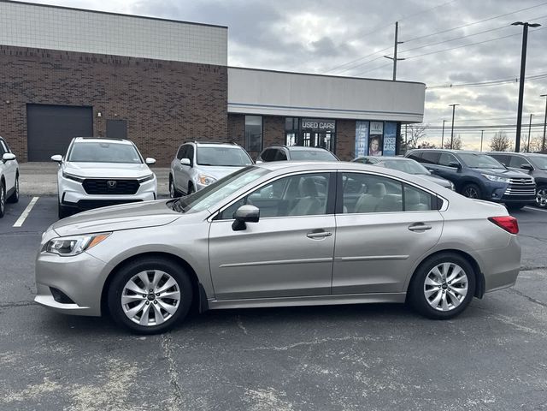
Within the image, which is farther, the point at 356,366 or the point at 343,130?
the point at 343,130

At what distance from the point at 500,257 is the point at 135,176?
6601 millimetres

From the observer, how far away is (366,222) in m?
4.60

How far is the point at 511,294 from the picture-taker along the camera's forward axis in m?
5.80

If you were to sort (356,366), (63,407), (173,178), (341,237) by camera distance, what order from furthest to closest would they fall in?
(173,178) > (341,237) > (356,366) > (63,407)

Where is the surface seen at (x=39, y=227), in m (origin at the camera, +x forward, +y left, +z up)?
(9.16, 4.41, -0.41)

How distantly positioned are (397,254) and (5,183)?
8.80 m

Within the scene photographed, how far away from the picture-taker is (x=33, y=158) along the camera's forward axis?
73.3 ft

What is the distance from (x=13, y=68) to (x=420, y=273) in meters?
22.3

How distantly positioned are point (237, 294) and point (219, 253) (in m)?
0.43

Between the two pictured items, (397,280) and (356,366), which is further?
(397,280)

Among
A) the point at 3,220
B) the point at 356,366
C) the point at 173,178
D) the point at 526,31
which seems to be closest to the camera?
the point at 356,366

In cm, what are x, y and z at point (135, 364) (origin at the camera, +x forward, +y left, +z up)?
(372, 106, -122)

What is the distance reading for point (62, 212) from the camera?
9.48 meters

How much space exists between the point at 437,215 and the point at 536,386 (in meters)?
1.77

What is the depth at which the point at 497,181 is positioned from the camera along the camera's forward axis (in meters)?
13.3

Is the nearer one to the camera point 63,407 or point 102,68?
point 63,407

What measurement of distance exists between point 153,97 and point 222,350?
70.1ft

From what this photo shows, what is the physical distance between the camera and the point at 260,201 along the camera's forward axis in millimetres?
4492

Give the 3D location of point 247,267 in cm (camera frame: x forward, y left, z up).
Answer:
(429, 23, -55)

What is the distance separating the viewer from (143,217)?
438 cm

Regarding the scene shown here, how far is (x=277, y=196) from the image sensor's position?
4.53 meters

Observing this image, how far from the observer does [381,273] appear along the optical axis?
4.64 metres
